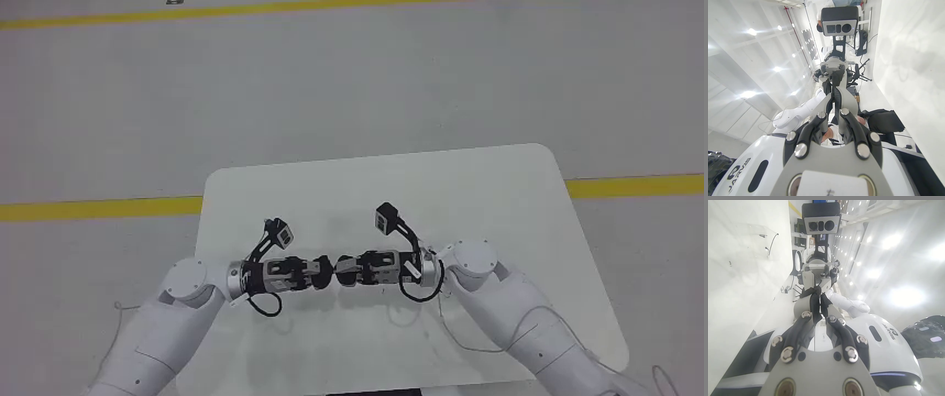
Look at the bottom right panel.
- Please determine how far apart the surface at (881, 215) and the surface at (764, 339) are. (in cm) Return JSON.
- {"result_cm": 637.8}
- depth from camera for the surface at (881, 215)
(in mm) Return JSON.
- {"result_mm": 4010}
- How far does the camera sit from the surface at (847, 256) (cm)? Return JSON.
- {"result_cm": 597.6}
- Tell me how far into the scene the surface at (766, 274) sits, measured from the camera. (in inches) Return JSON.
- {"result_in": 13.1}
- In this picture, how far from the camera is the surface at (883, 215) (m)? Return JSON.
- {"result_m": 3.935}
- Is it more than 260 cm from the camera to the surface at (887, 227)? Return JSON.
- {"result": true}
